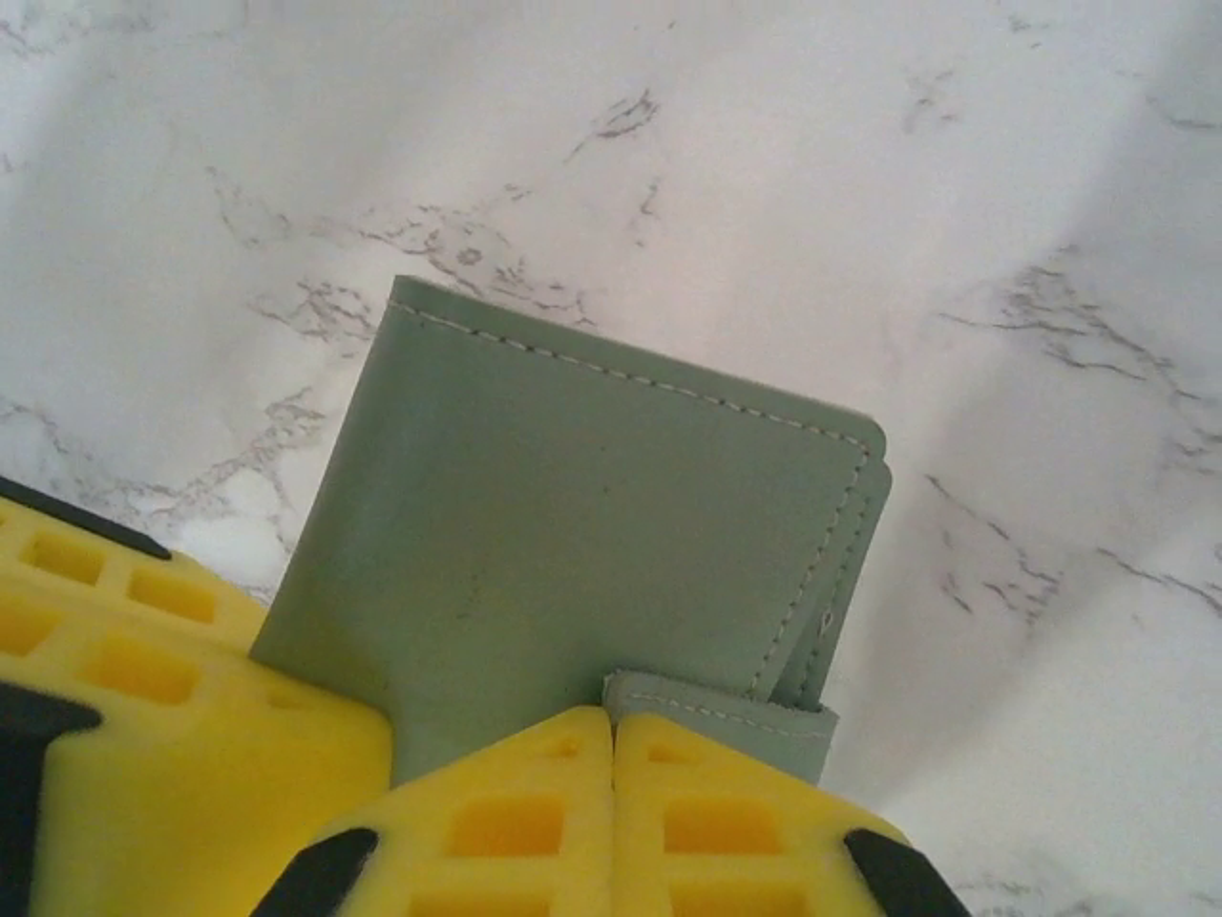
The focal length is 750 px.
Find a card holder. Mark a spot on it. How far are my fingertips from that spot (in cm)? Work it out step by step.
Where the fingertips would meet: at (615, 754), depth ≈ 9.3 cm
Card holder: at (573, 516), depth ≈ 8.6 cm
Ahead = object depth - fingertip depth = 8.6 - 9.3 = -0.7 cm
Right of the fingertips ≈ -0.5 cm
Down from the fingertips ≈ -3.0 cm
Total distance = √(ahead² + right² + down²) = √((-0.7)² + (-0.5)² + (-3.0)²) = 3.1 cm
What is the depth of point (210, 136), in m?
0.197
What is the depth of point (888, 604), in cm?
12.9
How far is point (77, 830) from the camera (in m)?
0.059
